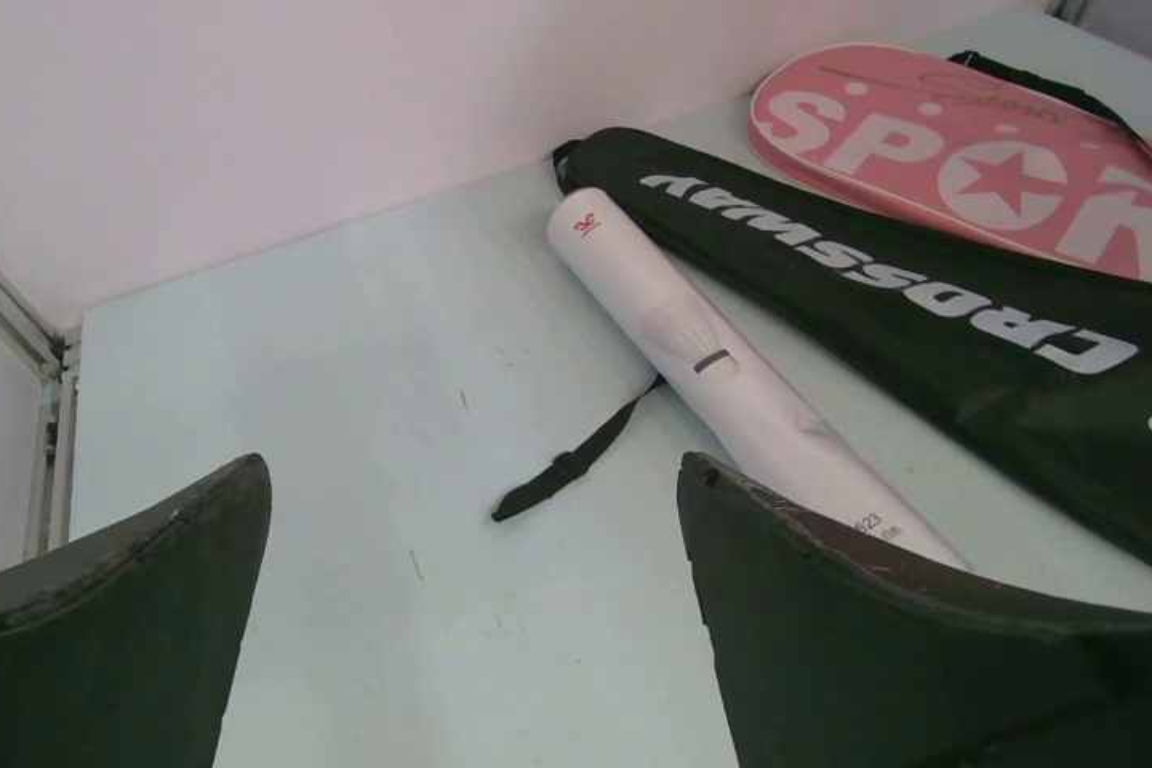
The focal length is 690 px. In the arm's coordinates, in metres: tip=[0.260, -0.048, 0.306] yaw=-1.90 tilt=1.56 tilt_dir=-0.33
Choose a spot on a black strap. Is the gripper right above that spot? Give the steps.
Black strap: pixel (570, 464)
Where the gripper would land: (560, 755)
Gap right in the picture ≈ 0.022 m
Gap up in the picture ≈ 0.187 m
Picture right, in the arm's axes = (cos(yaw), sin(yaw)) = (cos(-1.90), sin(-1.90)) = (-0.323, -0.946)
Picture up, in the arm's axes = (-sin(yaw), cos(yaw)) = (0.946, -0.323)
Move = gap right × picture right + gap up × picture up = 0.022 × (-0.323, -0.946) + 0.187 × (0.946, -0.323) = (0.170, -0.081) m
New position = tip + move = (0.260, -0.048) + (0.170, -0.081) = (0.430, -0.129) m
Distance to move = √(0.170² + (-0.081)²) = 0.188 m
Lined up (within 0.02 m)? 0.188 ≥ 0.02, so no
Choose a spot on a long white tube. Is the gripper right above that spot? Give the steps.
Long white tube: pixel (786, 448)
Where the gripper would land: (560, 755)
Gap right in the picture ≈ 0.151 m
Gap up in the picture ≈ 0.149 m
Picture right, in the arm's axes = (cos(yaw), sin(yaw)) = (cos(-1.90), sin(-1.90)) = (-0.323, -0.946)
Picture up, in the arm's axes = (-sin(yaw), cos(yaw)) = (0.946, -0.323)
Move = gap right × picture right + gap up × picture up = 0.151 × (-0.323, -0.946) + 0.149 × (0.946, -0.323) = (0.092, -0.191) m
New position = tip + move = (0.260, -0.048) + (0.092, -0.191) = (0.352, -0.239) m
Distance to move = √(0.092² + (-0.191)²) = 0.212 m
Lined up (within 0.02 m)? 0.212 ≥ 0.02, so no
